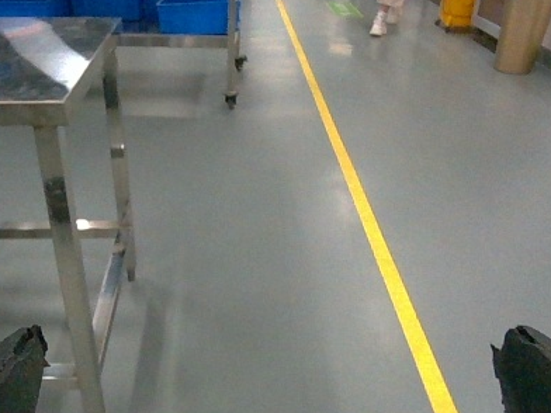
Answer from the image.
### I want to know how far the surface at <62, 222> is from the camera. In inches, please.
Roughly 36.3 inches.

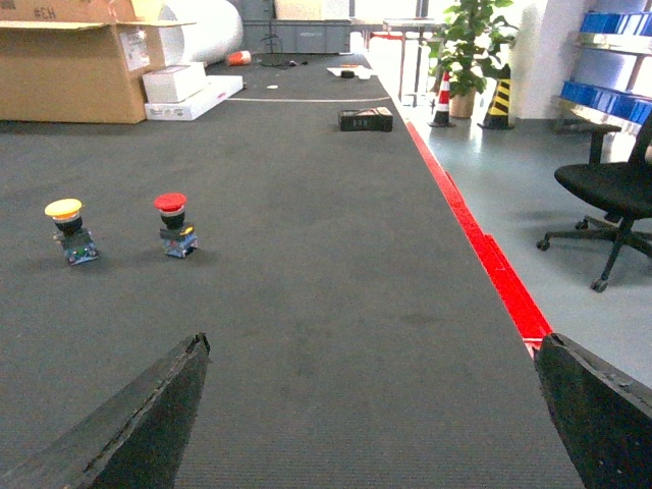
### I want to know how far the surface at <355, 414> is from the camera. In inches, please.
Roughly 13.5 inches.

